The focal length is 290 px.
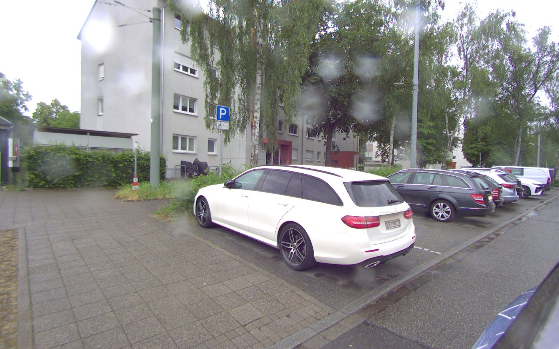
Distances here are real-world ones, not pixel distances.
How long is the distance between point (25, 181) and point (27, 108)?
6196 cm

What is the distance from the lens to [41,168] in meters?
10.8

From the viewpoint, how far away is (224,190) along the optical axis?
230 inches

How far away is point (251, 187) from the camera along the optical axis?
5.18m

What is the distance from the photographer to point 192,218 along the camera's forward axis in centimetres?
706

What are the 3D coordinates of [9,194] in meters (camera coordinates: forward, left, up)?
(9.47, 8.72, -0.74)

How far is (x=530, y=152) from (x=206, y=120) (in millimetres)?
71748

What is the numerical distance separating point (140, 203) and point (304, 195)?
6.47 meters

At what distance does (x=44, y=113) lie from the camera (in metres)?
63.6

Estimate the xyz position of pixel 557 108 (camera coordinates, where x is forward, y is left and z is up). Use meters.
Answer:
(28.38, -27.65, 5.91)

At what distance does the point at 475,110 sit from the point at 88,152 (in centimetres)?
3505

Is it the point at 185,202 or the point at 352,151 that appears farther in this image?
the point at 352,151

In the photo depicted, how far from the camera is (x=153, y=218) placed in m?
6.82

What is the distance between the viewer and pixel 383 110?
24141mm

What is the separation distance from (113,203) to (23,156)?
4932 millimetres

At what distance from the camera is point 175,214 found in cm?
712

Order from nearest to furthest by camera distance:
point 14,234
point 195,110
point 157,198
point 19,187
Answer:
point 14,234
point 157,198
point 19,187
point 195,110

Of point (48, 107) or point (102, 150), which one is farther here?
point (48, 107)

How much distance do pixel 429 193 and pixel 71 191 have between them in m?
12.4

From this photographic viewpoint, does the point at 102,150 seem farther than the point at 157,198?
Yes

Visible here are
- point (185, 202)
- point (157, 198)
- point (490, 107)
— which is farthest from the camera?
point (490, 107)

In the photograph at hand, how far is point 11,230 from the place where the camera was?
17.6 feet

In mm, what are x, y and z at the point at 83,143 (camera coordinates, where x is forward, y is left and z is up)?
(12618, 8371, 1180)
